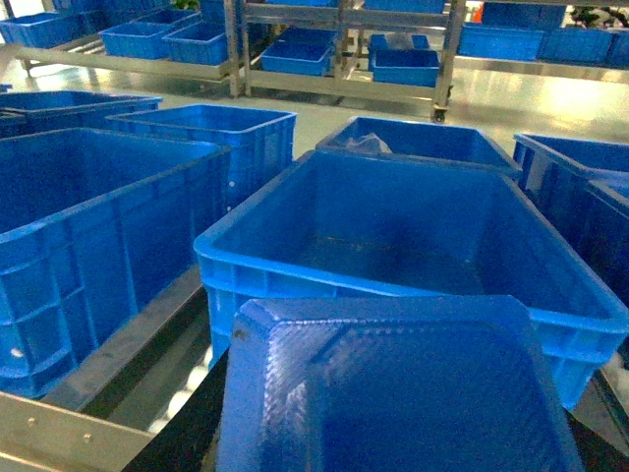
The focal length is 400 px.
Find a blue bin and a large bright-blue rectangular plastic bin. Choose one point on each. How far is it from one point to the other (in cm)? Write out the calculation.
Blue bin: at (457, 147), depth: about 104.7 cm
Large bright-blue rectangular plastic bin: at (346, 373), depth: about 7.4 cm
Difference in the image plane: about 45.0 cm
Depth difference = 104.7 - 7.4 = 97.3 cm
Total distance = sqrt(difference in the image plane^2 + depth difference^2) = sqrt(45.0^2 + 97.3^2) = 107.2 cm
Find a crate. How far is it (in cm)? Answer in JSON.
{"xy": [258, 135], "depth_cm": 85.7}
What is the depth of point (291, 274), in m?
0.282
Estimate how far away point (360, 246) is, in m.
0.698
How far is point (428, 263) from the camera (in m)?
0.657
